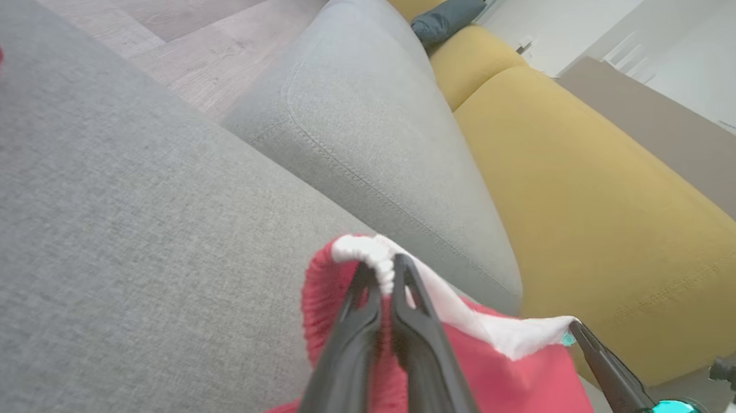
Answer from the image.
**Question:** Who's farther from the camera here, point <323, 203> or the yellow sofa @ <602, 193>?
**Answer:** The yellow sofa @ <602, 193>.

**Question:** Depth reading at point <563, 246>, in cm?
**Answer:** Approx. 66.1 centimetres.

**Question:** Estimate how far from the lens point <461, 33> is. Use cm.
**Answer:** Approx. 200.2 centimetres.

